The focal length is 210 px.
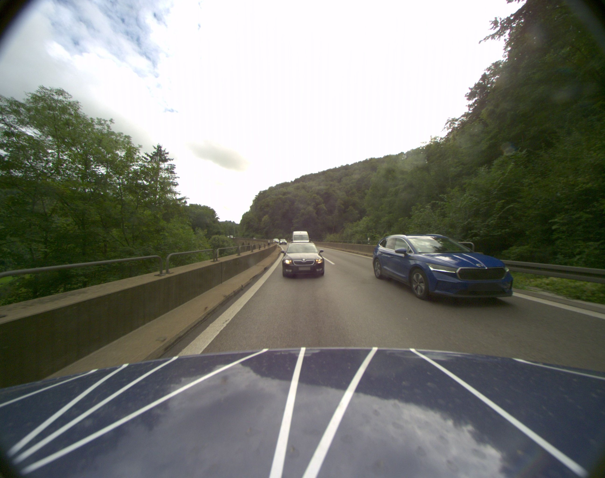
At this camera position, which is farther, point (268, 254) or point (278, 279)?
point (268, 254)

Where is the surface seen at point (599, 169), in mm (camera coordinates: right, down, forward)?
(9981, -2414, 7178)

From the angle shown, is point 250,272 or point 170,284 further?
point 250,272

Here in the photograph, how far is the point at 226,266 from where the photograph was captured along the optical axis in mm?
7215

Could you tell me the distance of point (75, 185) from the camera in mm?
9102

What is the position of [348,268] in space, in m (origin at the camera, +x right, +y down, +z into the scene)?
(2.47, 1.48, 11.66)

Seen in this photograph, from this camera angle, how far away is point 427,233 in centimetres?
1418

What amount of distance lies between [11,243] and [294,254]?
45.7 ft

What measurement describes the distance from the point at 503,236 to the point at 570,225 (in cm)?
243

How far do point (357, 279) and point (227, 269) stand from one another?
199 inches

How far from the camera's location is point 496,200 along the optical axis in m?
11.0

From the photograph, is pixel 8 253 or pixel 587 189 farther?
pixel 8 253

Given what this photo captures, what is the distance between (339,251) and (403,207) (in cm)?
1041

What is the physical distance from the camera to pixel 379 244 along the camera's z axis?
8.20 meters

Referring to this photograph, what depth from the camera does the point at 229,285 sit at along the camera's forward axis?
24.0 ft

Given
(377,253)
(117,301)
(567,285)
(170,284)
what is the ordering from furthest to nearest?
(377,253)
(567,285)
(170,284)
(117,301)

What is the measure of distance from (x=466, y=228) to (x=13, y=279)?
71.5 ft

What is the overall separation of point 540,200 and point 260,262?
13.8m

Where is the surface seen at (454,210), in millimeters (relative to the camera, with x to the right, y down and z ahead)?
(9857, -2045, 13905)

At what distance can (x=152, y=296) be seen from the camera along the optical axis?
3.72m

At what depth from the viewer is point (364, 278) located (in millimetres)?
8765

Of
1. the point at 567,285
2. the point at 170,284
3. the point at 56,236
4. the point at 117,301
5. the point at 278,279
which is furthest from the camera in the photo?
the point at 56,236

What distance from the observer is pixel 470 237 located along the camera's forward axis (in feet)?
37.7
